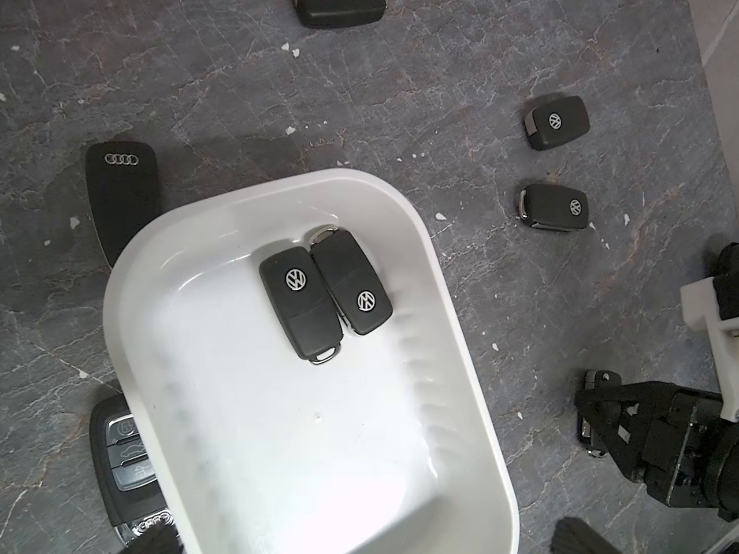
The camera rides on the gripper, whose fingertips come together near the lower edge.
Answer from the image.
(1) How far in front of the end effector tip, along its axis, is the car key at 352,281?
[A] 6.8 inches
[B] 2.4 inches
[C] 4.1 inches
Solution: [A] 6.8 inches
